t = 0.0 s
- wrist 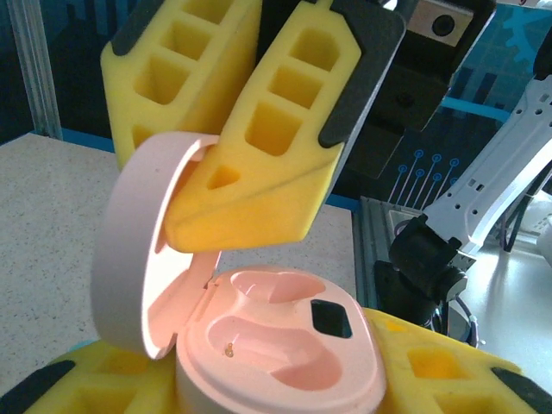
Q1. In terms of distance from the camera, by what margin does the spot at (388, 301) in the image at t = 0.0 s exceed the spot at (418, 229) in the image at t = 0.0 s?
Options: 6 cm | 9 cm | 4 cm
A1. 6 cm

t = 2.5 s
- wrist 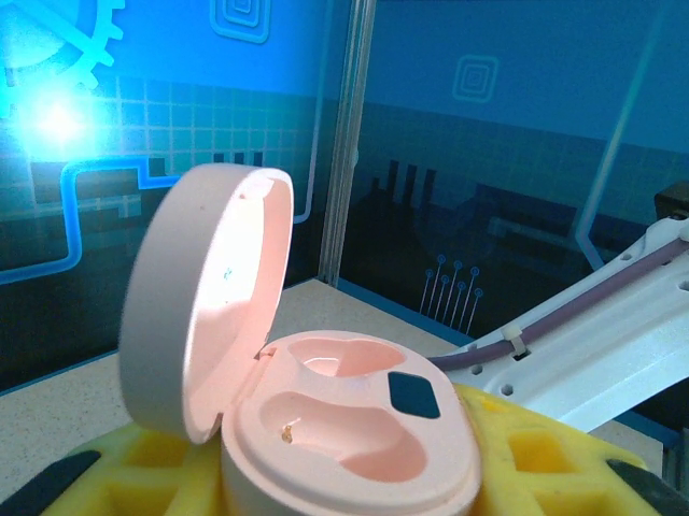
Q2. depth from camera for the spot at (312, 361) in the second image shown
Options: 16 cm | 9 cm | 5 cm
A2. 9 cm

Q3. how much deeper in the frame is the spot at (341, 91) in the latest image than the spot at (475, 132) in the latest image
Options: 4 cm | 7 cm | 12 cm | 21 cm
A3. 12 cm

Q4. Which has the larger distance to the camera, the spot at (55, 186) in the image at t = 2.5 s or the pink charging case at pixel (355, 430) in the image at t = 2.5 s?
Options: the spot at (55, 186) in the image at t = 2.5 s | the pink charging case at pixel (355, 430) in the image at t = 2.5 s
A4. the spot at (55, 186) in the image at t = 2.5 s

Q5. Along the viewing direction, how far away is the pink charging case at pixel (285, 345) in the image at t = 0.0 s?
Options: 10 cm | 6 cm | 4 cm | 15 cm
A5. 6 cm

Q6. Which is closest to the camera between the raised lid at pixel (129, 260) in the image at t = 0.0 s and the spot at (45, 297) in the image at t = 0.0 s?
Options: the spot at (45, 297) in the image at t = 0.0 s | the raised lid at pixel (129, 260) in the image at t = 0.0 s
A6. the raised lid at pixel (129, 260) in the image at t = 0.0 s

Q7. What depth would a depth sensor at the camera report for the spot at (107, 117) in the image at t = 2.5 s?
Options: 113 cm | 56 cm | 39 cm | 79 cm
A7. 56 cm

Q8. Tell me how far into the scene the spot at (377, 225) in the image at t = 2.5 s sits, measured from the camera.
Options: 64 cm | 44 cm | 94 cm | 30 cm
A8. 94 cm

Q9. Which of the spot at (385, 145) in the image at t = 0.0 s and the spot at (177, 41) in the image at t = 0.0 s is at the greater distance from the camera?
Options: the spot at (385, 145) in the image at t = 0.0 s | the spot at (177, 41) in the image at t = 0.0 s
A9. the spot at (385, 145) in the image at t = 0.0 s

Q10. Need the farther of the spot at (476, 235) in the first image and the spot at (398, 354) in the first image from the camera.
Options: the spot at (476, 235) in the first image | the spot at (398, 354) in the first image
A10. the spot at (476, 235) in the first image

